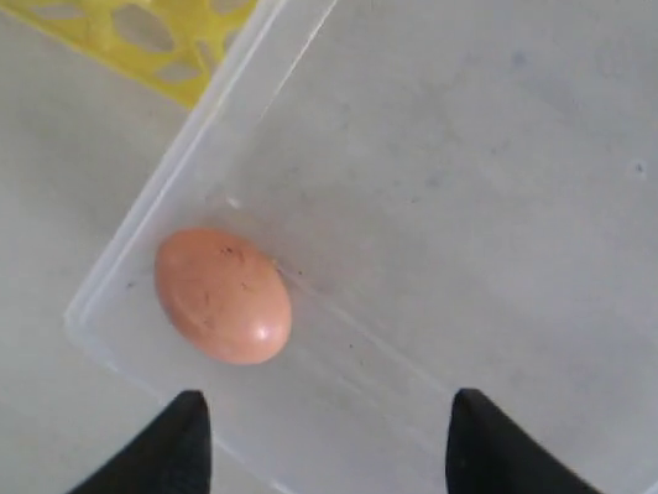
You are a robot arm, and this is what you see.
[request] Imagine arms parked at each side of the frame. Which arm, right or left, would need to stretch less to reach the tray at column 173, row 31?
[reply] left
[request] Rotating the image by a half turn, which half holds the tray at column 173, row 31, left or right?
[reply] right
